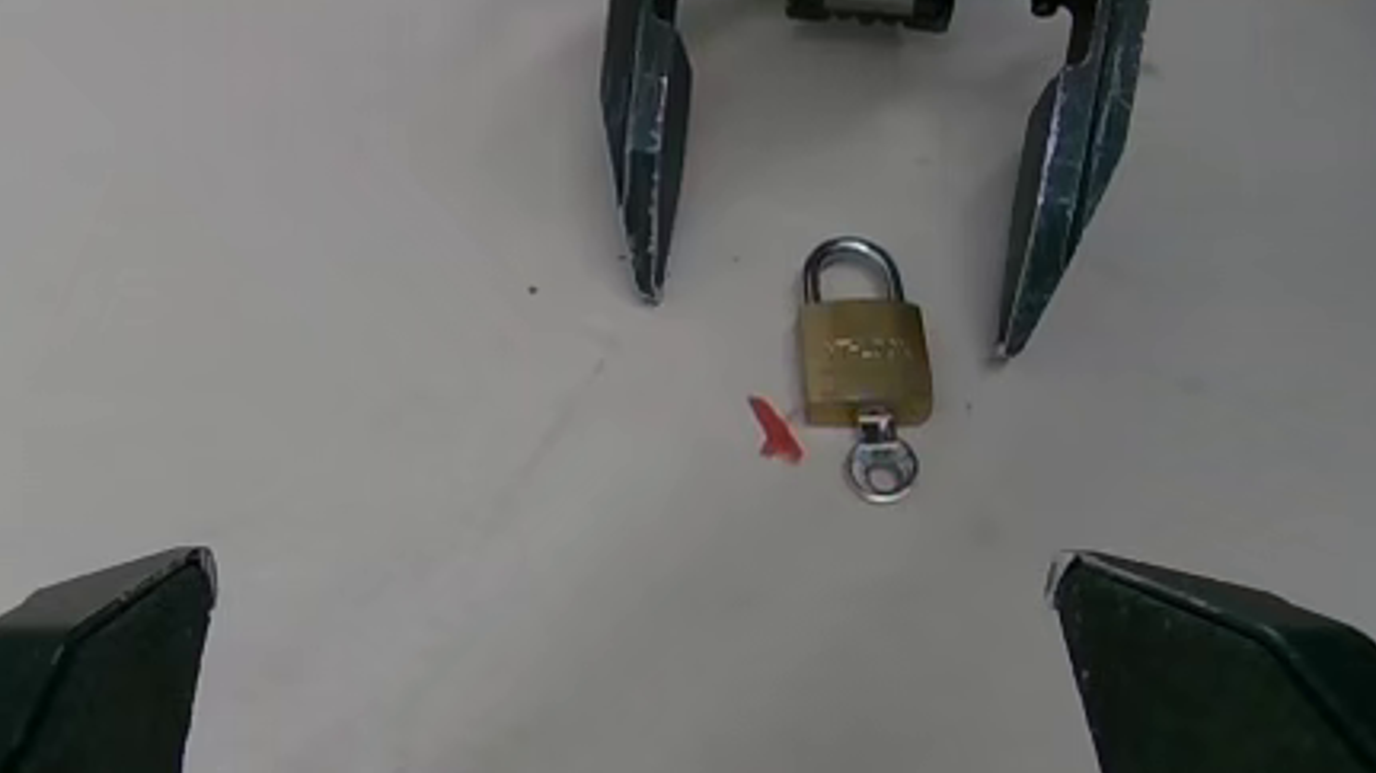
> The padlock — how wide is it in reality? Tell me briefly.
2.2 cm, roughly.
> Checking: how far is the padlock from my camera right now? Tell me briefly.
It's 22.9 cm away.
